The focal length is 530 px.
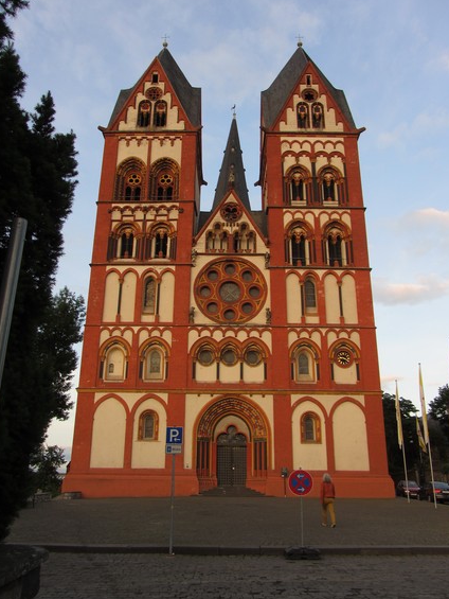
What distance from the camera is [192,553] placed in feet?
34.5

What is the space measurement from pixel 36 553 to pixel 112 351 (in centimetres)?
2558

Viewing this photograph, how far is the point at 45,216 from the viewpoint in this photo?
5853 mm

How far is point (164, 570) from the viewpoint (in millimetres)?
8747

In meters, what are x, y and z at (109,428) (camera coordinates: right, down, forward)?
(-6.24, 7.01, 28.67)

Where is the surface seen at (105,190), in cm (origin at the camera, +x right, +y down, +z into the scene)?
(-774, -709, 3417)

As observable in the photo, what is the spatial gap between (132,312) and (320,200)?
14.0m

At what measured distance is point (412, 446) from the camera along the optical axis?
5122 cm

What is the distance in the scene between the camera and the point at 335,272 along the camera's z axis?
3203 centimetres

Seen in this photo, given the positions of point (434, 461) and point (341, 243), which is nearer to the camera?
point (341, 243)

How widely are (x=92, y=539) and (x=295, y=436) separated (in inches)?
725

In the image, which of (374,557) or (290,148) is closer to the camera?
(374,557)

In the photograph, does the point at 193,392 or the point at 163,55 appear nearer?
the point at 193,392

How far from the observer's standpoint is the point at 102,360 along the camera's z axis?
29.8 meters

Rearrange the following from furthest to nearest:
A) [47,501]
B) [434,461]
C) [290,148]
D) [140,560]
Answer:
[434,461] > [290,148] > [47,501] > [140,560]

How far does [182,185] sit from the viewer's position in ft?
112

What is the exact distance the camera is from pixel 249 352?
30.4 metres

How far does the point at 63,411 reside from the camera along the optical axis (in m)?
33.4

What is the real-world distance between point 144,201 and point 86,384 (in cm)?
1206

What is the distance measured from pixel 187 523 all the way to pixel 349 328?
1837 centimetres

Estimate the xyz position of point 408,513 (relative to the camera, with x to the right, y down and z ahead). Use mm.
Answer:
(6690, 7787, 19202)

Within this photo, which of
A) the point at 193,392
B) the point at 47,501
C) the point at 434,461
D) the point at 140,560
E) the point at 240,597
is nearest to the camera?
the point at 240,597

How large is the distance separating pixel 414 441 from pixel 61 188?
51.6 meters
